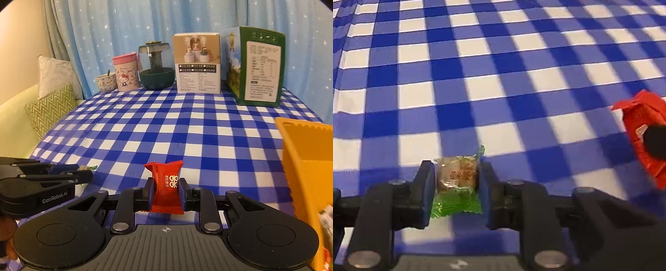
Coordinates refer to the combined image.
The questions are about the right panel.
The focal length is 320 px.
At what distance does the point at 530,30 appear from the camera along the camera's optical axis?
12.38 inches

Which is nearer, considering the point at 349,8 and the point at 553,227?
the point at 553,227

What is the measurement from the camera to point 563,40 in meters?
0.306

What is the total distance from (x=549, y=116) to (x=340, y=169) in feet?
0.509

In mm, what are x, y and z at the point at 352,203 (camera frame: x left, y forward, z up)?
(46, 92, -23)

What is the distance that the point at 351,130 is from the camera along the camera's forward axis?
21.5cm

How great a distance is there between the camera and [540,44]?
0.984 ft

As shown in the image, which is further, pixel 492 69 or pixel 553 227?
pixel 492 69

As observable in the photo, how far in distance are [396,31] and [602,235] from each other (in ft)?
0.961

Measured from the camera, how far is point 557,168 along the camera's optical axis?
0.210 meters

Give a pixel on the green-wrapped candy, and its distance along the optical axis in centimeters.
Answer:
(457,186), 14.2 centimeters

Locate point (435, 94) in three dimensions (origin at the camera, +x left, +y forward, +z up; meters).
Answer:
(0.051, 0.246, 0.032)

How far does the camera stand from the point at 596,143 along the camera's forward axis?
224 millimetres

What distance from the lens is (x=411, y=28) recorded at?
0.308 m

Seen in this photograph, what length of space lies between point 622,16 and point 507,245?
1.013 ft

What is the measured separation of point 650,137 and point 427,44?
0.216 m

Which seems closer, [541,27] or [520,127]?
[520,127]

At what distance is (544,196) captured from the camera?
0.315 ft
